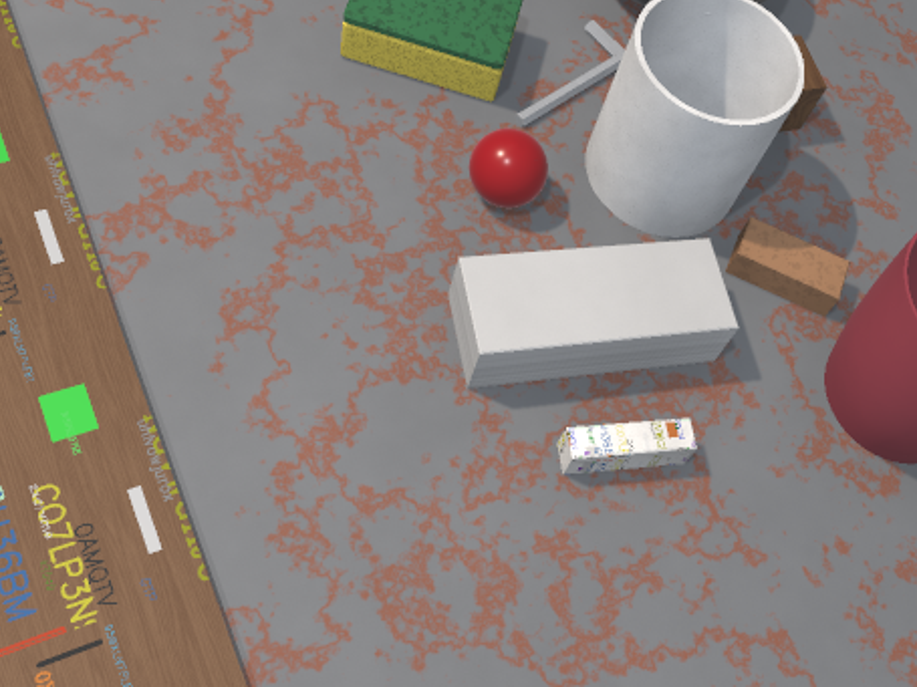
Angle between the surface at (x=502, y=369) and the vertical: 0 degrees
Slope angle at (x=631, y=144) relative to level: 90 degrees
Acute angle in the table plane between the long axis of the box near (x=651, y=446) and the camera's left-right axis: 8 degrees
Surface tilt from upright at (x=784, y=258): 89 degrees
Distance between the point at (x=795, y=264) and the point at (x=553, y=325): 145 mm
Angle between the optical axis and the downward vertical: 29 degrees
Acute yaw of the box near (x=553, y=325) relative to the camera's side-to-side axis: 11 degrees
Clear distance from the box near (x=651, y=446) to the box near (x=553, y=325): 33 mm
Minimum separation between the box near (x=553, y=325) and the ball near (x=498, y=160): 39 mm
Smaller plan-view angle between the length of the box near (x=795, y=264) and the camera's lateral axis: 23 degrees
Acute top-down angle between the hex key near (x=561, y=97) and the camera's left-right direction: 41 degrees
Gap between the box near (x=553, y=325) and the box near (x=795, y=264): 21 mm
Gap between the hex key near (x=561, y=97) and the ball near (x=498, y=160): 26 mm
